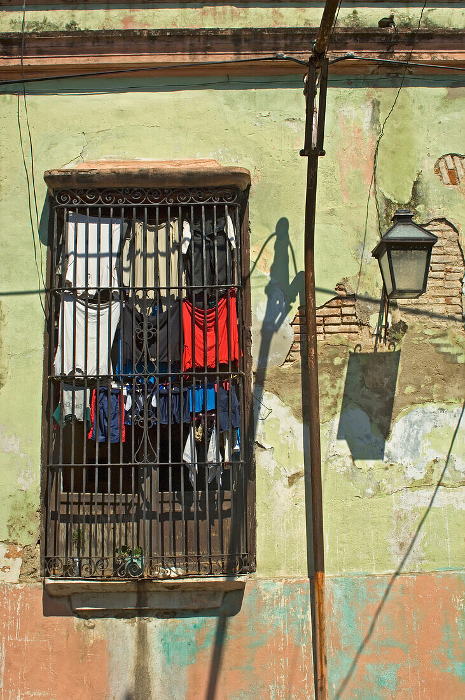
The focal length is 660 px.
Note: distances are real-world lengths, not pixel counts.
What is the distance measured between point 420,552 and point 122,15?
15.1ft

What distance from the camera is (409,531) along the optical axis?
177 inches

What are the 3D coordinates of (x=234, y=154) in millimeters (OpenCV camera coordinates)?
(14, -1474, 4988)

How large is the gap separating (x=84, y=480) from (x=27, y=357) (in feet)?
3.23

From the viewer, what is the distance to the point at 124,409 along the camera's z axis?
4.61 metres

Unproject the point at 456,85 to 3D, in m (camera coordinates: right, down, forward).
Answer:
(1.72, -2.03, 5.08)

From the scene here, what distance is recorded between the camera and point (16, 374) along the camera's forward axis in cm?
468

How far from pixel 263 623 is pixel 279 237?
2.69m

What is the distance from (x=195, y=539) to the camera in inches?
174

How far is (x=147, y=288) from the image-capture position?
187 inches

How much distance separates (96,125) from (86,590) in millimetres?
3365

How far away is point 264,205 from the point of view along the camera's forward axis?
492 cm

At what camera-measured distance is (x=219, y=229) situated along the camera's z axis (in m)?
4.89

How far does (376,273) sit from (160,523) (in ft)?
7.72

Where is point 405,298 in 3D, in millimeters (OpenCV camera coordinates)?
(1183, -355, 4512)

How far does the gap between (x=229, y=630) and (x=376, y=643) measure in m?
0.97

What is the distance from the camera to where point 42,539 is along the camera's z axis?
4.46m

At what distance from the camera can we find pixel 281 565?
14.6ft
